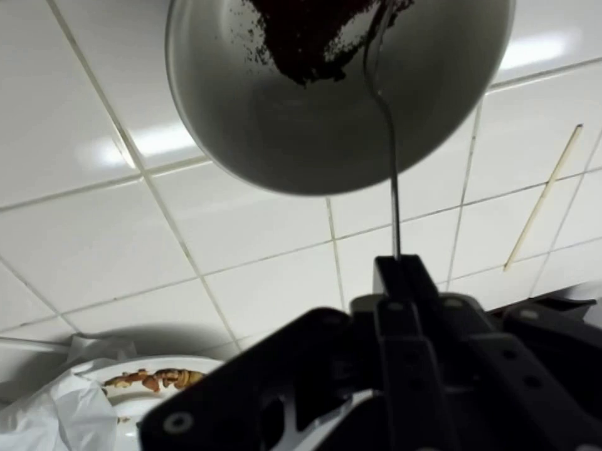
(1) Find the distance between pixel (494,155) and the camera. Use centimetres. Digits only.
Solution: 34.5
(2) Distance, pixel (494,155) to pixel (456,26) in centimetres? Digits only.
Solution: 14.5
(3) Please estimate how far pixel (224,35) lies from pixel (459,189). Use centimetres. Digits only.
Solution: 22.1
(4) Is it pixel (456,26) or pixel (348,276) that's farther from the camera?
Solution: pixel (348,276)
